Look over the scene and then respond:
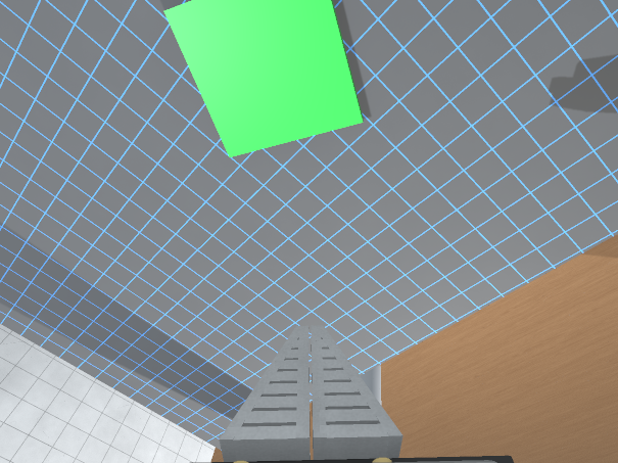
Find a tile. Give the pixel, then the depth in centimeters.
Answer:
[268,63], 29.8 centimeters

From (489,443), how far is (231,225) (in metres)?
2.009

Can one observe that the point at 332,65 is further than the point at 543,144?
No

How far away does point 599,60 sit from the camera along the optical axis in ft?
0.915

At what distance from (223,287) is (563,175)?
0.321m

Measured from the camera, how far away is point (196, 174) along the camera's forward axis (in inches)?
14.42

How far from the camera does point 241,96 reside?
0.313 meters

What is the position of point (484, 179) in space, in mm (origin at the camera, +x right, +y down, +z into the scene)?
(139, -41, 335)

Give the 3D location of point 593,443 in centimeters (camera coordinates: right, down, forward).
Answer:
(123.1, 91.4, 182.3)

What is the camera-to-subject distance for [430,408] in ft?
6.003

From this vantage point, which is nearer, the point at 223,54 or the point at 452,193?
the point at 223,54

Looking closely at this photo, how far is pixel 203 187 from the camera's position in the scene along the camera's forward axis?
37.3cm

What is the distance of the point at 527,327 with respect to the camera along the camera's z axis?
59.34 inches

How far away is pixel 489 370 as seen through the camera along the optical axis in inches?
65.10

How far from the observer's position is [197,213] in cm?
38.9

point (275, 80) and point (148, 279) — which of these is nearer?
point (275, 80)

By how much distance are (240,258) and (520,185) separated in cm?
25.4

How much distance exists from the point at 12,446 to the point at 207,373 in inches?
9.19
